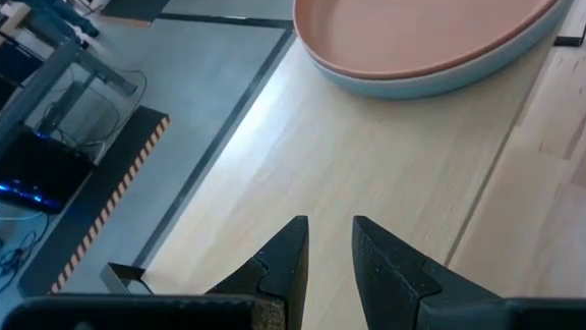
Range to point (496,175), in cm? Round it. About 31 cm
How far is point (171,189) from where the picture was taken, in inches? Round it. About 76 in
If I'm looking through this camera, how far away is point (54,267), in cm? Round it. About 211 cm
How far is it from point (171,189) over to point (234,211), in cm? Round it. About 180 cm
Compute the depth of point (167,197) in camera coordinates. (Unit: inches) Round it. About 75 in
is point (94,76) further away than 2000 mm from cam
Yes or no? Yes
